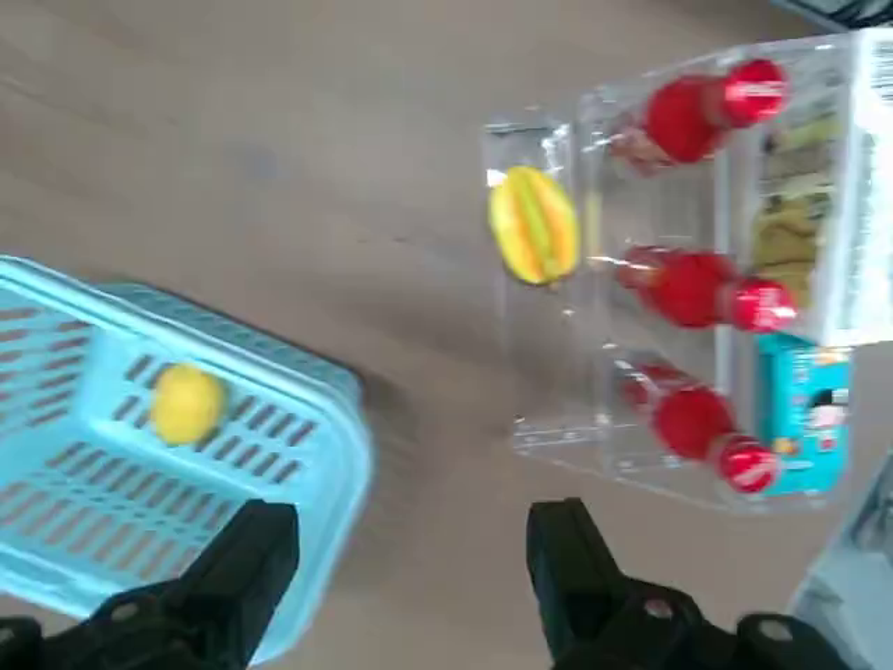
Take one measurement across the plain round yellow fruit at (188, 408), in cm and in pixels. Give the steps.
Real size ≈ 6.0 cm
Opposite edges: (155, 394), (218, 421)
Apparent size = √((218 - 155)² + (421 - 394)²) = 69 px
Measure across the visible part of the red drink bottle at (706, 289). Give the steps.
Real size ≈ 4.5 cm
Opposite edges: (703, 327), (709, 252)
Apparent size = √((709 - 703)² + (327 - 252)²) = 75 px
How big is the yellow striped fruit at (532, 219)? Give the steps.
Real size ≈ 10.4 cm
Opposite edges: (511, 167), (557, 280)
Apparent size = √((557 - 511)² + (280 - 167)²) = 122 px
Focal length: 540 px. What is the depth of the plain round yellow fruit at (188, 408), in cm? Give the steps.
Distance from the camera = focal length × real size / apparent size = 540 × 6.0 / 69 = 47.0 cm
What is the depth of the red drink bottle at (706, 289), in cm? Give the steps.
Distance from the camera = focal length × real size / apparent size = 540 × 4.5 / 75 = 32.4 cm
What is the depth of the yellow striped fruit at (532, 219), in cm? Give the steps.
Distance from the camera = focal length × real size / apparent size = 540 × 10.4 / 122 = 46.0 cm
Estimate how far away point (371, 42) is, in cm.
48.3
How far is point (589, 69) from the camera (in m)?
0.486
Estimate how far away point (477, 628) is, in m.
0.599
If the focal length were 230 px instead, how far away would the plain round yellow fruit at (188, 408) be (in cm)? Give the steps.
Distance from the camera = focal length × real size / apparent size = 230 × 6.0 / 69 = 20.0 cm
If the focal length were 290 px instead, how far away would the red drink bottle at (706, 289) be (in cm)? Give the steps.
Distance from the camera = focal length × real size / apparent size = 290 × 4.5 / 75 = 17.4 cm
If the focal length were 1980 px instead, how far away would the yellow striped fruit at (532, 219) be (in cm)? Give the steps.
Distance from the camera = focal length × real size / apparent size = 1980 × 10.4 / 122 = 168.8 cm
